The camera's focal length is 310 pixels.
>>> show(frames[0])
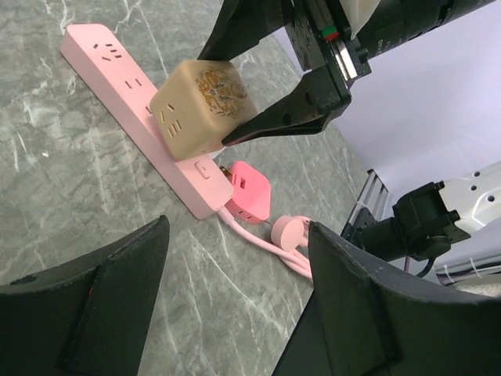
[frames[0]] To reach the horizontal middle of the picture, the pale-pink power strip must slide right.
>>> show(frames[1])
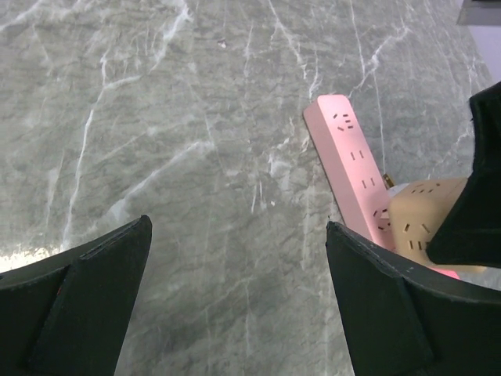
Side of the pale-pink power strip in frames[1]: right.
